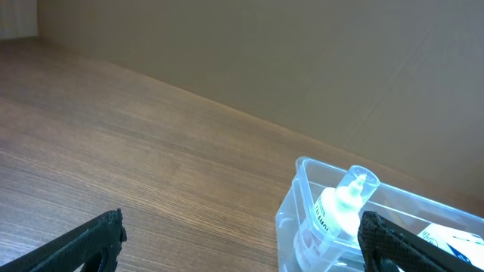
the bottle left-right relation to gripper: right
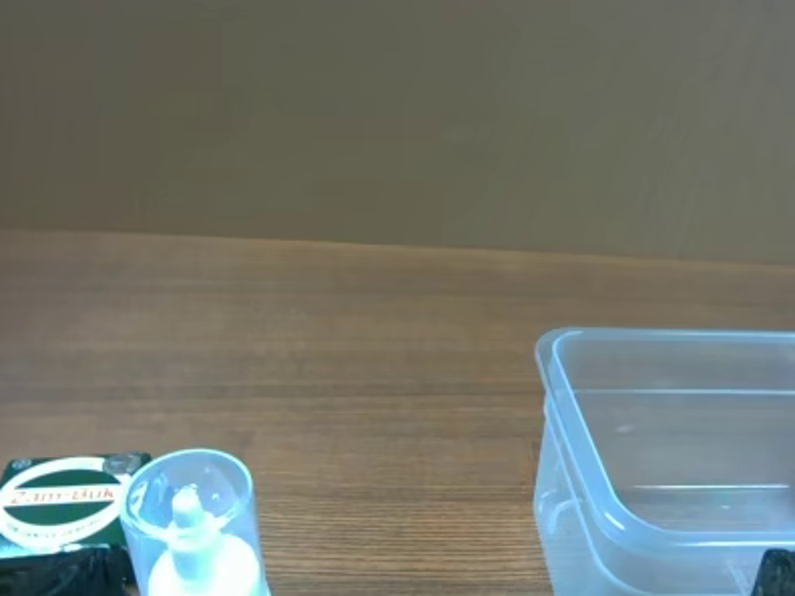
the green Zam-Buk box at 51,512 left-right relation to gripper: left
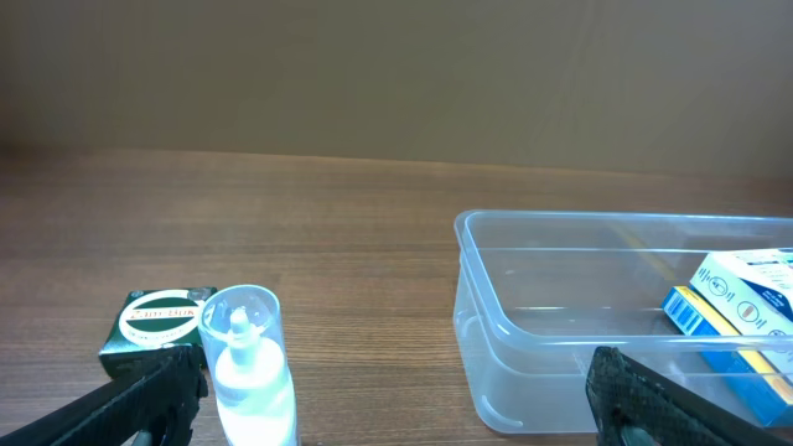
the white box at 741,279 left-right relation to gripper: right
